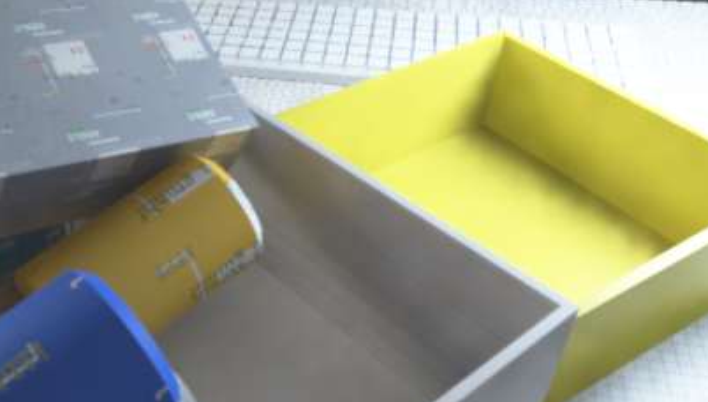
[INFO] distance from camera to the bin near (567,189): 25 inches
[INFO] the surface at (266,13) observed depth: 32 inches
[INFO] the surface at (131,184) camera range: 17 inches
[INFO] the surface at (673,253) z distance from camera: 19 inches
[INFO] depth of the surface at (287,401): 18 inches
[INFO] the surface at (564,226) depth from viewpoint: 24 inches
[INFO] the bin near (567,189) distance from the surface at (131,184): 14 inches
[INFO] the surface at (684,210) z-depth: 23 inches
